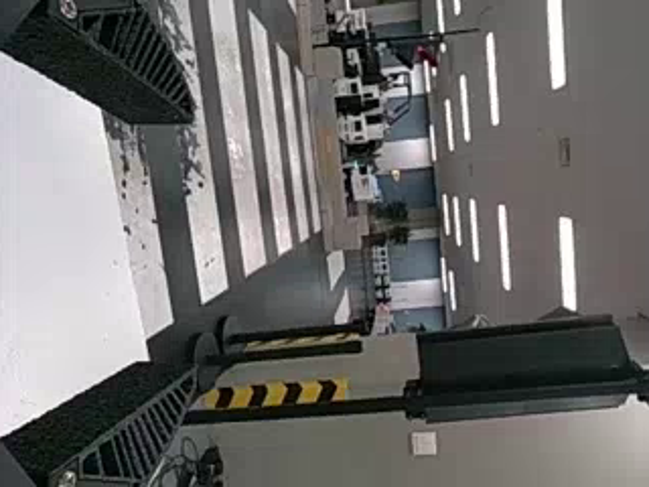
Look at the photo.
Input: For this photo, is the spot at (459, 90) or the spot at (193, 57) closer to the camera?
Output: the spot at (193, 57)
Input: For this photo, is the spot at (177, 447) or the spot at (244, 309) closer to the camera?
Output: the spot at (177, 447)
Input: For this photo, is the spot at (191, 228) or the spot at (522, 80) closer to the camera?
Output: the spot at (191, 228)
